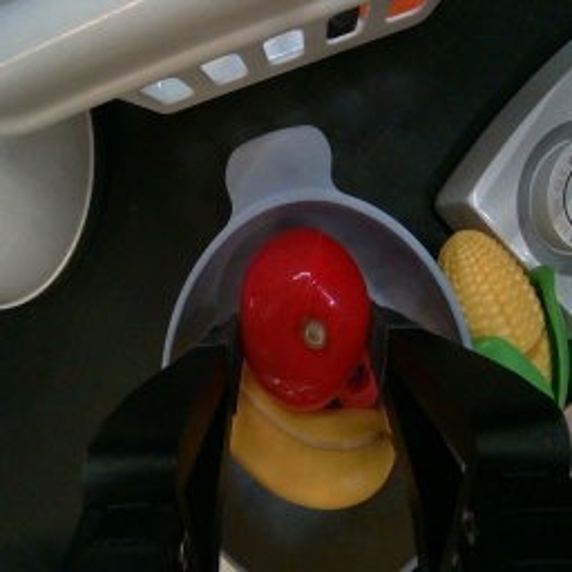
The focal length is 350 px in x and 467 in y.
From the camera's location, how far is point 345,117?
17.8 cm

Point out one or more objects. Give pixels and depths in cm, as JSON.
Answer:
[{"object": "apple", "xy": [307, 320], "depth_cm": 12.7}]

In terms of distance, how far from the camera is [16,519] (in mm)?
216

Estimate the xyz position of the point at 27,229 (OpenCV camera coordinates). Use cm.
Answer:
(-12.1, -2.0, 16.3)

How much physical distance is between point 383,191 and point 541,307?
0.078 metres

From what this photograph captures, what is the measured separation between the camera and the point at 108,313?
200 mm

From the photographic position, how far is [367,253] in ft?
0.514

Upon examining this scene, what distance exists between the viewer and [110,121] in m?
0.194

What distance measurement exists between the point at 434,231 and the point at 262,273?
0.313ft

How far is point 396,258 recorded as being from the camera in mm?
142

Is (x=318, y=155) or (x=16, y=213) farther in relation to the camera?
(x=16, y=213)

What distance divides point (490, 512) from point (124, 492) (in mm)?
75

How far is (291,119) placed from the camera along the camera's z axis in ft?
0.595

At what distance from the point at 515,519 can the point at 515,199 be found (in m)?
0.116

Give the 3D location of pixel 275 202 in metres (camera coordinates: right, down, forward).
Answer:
(-0.004, -0.023, 0.130)

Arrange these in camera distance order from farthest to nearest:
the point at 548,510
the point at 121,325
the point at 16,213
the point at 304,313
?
the point at 121,325
the point at 16,213
the point at 304,313
the point at 548,510

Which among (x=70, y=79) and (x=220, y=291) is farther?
(x=220, y=291)

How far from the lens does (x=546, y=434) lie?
0.233 feet
